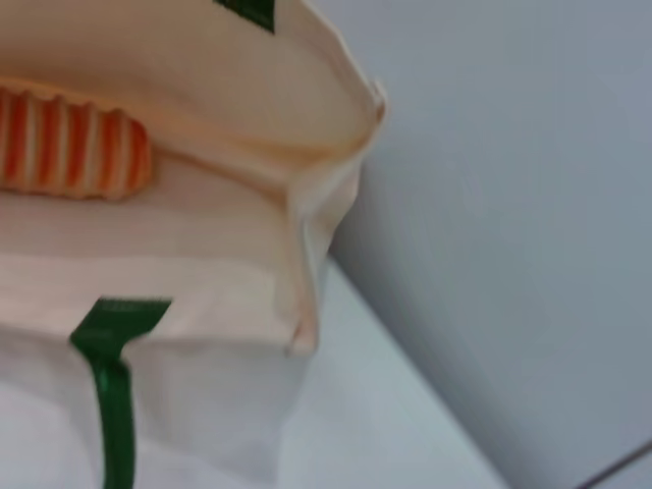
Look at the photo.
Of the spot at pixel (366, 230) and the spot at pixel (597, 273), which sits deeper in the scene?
spot at pixel (366, 230)

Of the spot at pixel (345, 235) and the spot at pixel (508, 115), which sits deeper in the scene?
spot at pixel (345, 235)

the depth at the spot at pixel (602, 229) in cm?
36.2

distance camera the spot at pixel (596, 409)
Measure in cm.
37.3

